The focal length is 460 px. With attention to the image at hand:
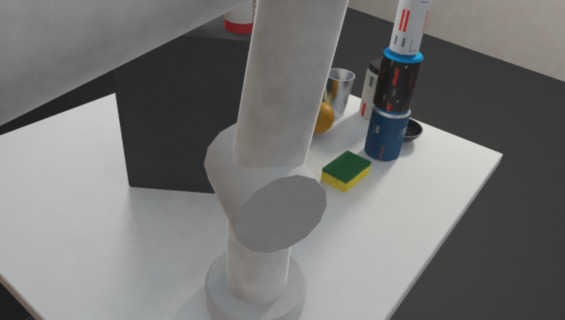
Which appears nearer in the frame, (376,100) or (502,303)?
(376,100)

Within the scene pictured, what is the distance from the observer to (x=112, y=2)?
259 millimetres

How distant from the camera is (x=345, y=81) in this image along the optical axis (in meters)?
1.01

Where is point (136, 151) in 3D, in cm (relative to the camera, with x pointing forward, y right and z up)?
(77.1, -24.4, 1.4)

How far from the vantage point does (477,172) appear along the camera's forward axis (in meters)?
0.94

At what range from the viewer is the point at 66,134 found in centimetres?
93.6

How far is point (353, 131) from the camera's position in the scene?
3.390 feet

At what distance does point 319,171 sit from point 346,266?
0.799 ft

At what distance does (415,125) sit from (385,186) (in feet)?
0.74

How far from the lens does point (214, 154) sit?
1.722 feet

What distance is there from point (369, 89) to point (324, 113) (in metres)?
0.14

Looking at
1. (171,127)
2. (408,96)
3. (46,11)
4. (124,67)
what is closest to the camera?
(46,11)

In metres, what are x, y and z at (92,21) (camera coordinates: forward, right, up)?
(0.256, -0.106, 0.077)

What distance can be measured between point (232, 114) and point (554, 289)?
4.597ft

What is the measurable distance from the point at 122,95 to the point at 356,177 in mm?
431

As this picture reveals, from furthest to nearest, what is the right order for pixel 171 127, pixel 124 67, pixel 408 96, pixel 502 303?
pixel 502 303
pixel 408 96
pixel 171 127
pixel 124 67

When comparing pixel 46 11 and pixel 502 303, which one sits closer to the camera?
pixel 46 11

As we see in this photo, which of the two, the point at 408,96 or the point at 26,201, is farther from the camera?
the point at 408,96

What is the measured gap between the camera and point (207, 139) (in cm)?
75.2

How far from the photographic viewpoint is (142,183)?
810mm

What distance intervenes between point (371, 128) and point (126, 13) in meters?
0.70

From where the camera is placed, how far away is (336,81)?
1.01 meters

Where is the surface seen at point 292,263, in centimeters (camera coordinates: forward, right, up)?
(65.2, 1.5, -14.6)
